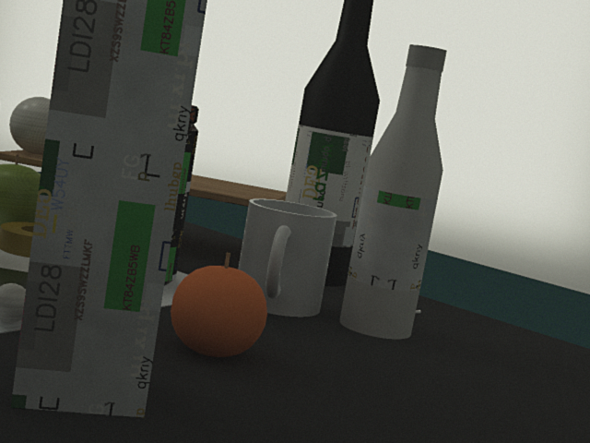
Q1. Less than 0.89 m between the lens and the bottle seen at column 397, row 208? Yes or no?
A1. yes

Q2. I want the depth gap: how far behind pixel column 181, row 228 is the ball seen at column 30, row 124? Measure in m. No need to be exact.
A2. 0.15 m

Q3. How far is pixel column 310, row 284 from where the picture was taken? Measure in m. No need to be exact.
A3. 0.70 m

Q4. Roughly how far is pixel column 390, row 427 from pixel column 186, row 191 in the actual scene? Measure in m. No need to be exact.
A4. 0.30 m

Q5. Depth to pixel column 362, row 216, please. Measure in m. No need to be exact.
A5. 0.69 m

